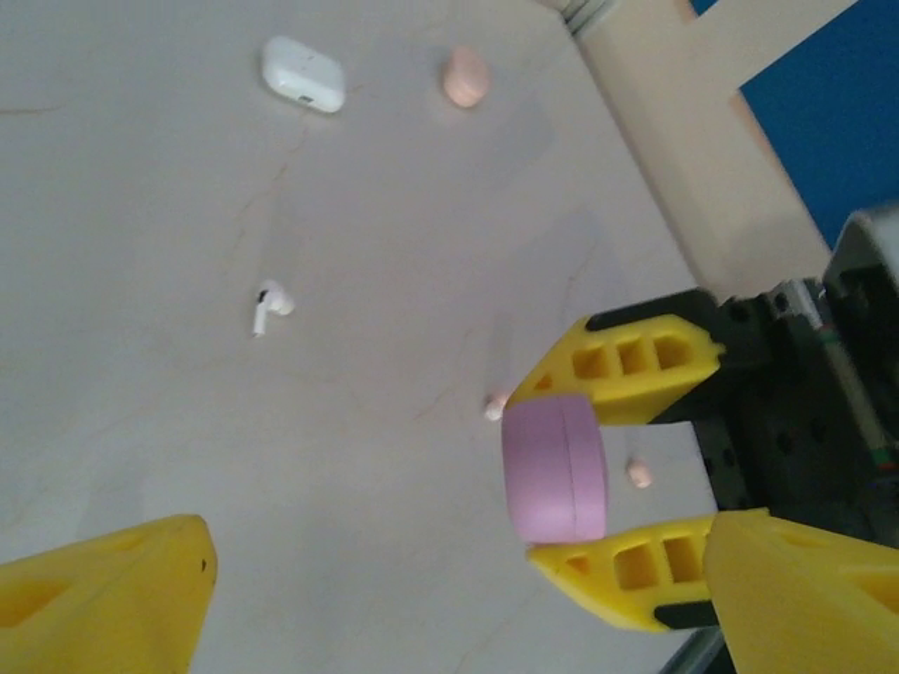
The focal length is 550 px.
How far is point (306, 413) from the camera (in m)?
0.299
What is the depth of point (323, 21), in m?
0.442
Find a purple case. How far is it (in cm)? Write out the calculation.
Position in the image: (554, 455)
Endpoints: (549, 398), (561, 542)
Span in the image = sqrt((561 - 549)**2 + (542 - 398)**2) = 144 px
True span ~ 3.8 cm
Depth = focal length * true span / span in the image = 550 * 3.8 / 144 = 14.5 cm
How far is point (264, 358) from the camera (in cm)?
29.6
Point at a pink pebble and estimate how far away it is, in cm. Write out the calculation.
Position in the image: (467, 73)
Endpoints: (446, 67), (487, 88)
Span in the image = sqrt((487 - 446)**2 + (88 - 67)**2) = 46 px
True span ~ 4.2 cm
Depth = focal length * true span / span in the image = 550 * 4.2 / 46 = 50.2 cm
